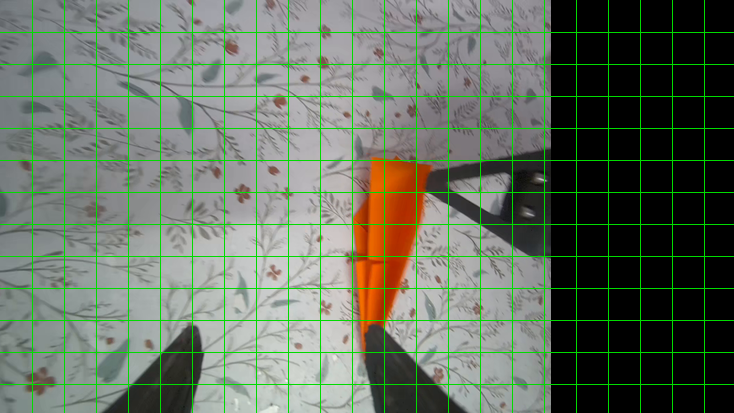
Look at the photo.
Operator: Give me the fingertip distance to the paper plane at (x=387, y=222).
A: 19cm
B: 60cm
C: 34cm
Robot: A
